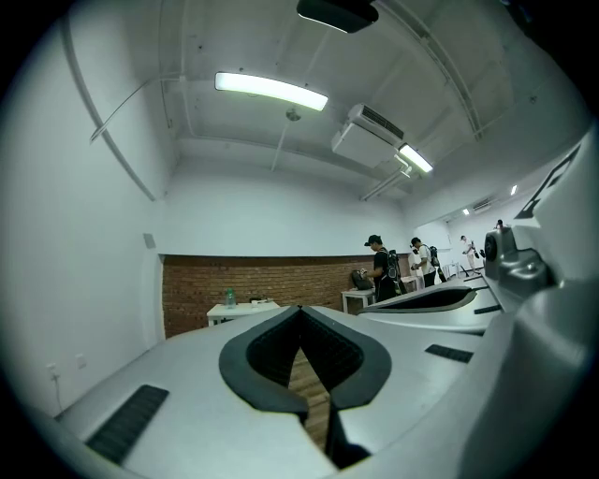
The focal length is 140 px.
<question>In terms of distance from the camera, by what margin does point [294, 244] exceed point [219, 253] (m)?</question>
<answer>about 0.46 meters</answer>
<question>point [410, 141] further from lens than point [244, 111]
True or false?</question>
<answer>true</answer>
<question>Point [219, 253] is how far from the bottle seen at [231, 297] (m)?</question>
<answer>about 0.65 meters</answer>
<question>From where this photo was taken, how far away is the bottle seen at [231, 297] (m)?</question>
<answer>about 1.49 meters</answer>
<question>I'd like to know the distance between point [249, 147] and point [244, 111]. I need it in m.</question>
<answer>about 0.58 meters</answer>
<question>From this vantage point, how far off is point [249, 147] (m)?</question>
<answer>about 2.08 meters</answer>
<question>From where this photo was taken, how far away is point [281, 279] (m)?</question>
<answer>about 2.16 meters</answer>
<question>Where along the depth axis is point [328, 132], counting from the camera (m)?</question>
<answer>about 2.09 meters</answer>
